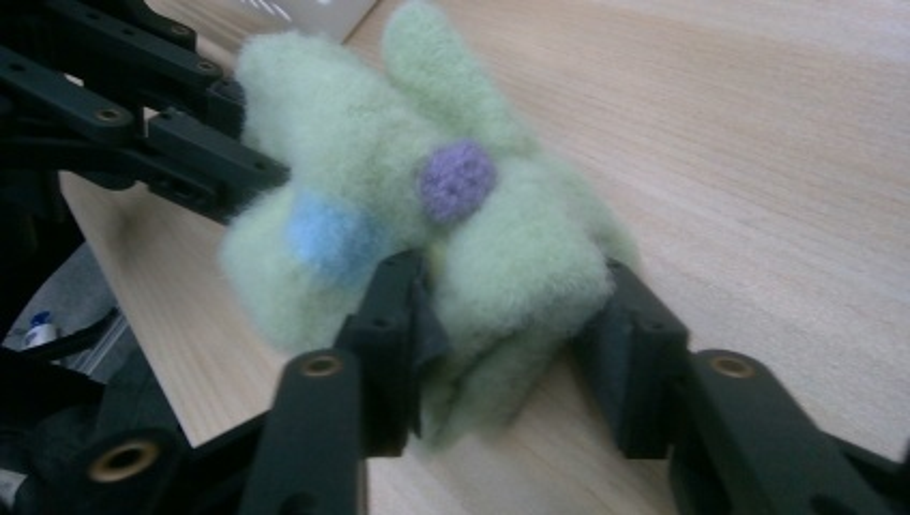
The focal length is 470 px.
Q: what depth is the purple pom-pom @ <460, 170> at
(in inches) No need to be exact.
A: 4in
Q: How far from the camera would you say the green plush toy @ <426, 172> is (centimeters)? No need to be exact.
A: 9cm
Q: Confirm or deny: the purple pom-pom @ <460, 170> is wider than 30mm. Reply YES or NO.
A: NO
